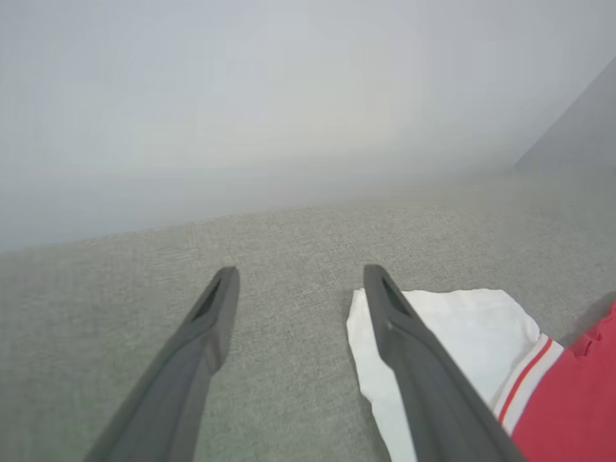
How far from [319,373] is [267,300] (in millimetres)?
66

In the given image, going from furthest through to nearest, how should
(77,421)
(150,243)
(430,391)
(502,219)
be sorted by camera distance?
(502,219), (150,243), (77,421), (430,391)

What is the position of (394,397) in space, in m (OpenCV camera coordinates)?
(0.059, 0.114, 0.218)

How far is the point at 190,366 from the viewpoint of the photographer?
0.07m

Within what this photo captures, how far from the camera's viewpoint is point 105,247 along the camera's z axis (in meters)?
0.26

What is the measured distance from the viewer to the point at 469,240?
0.34 metres

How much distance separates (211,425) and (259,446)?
0.03 m

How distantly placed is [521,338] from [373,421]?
5.90 inches

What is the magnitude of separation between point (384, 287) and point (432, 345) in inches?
0.92

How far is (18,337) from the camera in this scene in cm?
20.4

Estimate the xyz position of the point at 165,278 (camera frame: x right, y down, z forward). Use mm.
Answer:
(-112, 37, 247)

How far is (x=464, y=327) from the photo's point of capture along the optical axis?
0.853 ft

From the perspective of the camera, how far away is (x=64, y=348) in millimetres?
204

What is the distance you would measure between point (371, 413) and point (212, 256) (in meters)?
0.17

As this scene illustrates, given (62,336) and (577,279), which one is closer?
(62,336)

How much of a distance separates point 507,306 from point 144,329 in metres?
0.30

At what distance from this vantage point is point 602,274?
0.34 metres

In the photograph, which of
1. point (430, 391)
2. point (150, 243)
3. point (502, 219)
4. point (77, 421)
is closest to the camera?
point (430, 391)

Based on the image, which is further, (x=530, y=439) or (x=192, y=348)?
(x=530, y=439)

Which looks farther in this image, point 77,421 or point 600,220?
point 600,220

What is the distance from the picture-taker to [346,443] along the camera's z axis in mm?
196

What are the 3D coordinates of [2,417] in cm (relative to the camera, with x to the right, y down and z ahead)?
(-17.8, 10.9, 17.5)

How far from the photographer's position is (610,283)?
0.33 m
